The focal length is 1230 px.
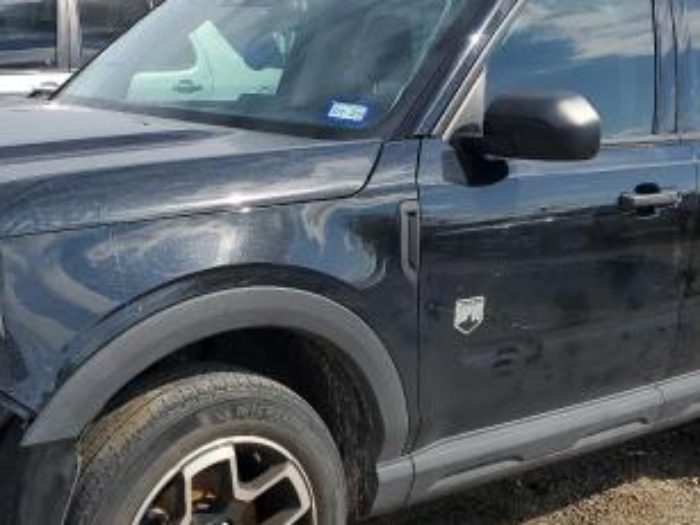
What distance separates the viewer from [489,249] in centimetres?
353

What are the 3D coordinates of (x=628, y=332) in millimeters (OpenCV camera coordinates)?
(902, 229, 4077)

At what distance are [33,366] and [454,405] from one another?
1.35 meters

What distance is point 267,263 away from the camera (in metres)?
3.03

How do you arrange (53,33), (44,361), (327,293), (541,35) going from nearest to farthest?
(44,361) < (327,293) < (541,35) < (53,33)

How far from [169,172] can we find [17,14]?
607cm

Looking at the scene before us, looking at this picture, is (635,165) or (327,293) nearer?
(327,293)

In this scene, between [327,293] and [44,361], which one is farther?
[327,293]

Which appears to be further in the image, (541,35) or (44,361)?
(541,35)

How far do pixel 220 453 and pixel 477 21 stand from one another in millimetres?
1507

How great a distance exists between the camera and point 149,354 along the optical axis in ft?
9.32

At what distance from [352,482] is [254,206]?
2.97ft

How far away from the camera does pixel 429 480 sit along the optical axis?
354cm

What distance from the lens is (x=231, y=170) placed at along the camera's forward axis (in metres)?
3.06

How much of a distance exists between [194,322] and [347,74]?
110 cm

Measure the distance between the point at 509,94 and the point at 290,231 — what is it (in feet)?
2.47

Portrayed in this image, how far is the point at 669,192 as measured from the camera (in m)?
4.10

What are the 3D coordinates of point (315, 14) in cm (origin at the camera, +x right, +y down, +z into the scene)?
(-11, -78, 396)

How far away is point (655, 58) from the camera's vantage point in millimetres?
4259

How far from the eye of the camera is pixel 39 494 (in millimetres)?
2750

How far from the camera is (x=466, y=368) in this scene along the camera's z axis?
3.56 meters

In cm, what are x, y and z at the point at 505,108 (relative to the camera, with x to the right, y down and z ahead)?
(41, -41, 337)

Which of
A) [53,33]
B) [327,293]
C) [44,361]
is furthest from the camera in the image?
[53,33]
